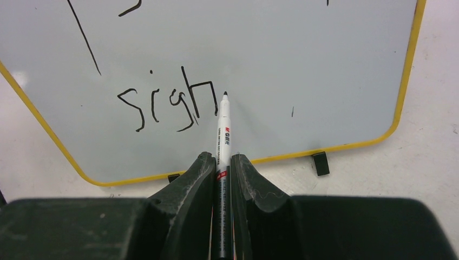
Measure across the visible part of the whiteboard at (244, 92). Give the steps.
Real span: about 35.8 cm
Edge pixels: (18, 92), (404, 92)
Apparent span = 404 - 18 = 386 px
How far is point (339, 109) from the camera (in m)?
0.225
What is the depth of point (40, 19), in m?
0.183
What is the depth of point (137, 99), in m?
0.221
